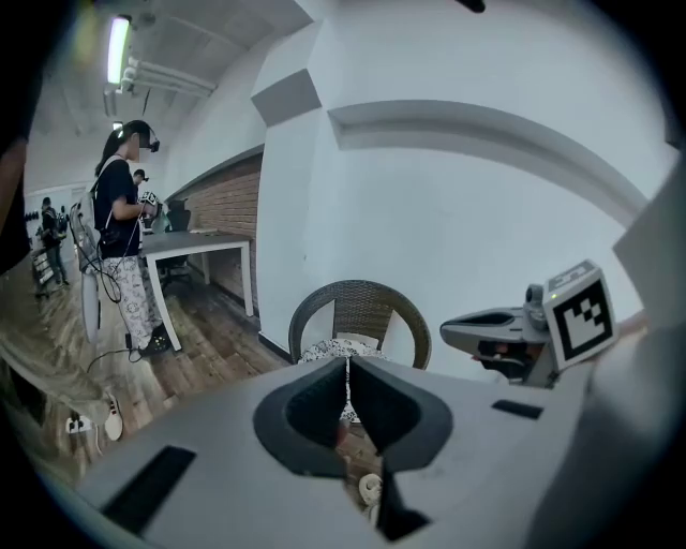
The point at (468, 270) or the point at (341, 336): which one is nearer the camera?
the point at (468, 270)
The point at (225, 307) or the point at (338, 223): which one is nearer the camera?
the point at (338, 223)
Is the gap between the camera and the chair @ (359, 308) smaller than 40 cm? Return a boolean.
false
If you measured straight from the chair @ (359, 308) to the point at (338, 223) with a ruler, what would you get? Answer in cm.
approx. 45.3 cm
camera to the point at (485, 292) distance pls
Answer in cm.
approx. 58.4 cm
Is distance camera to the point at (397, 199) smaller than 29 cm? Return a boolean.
false
